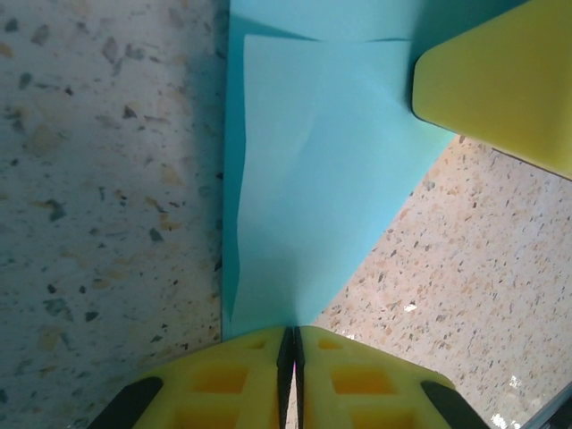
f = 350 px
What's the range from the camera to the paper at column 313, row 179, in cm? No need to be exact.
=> 8 centimetres
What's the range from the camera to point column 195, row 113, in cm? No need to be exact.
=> 6 centimetres
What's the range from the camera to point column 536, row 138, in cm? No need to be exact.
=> 7 centimetres
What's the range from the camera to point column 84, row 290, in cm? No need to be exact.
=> 6 centimetres
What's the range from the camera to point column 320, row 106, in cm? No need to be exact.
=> 8 centimetres
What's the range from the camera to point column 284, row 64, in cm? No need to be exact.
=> 7 centimetres
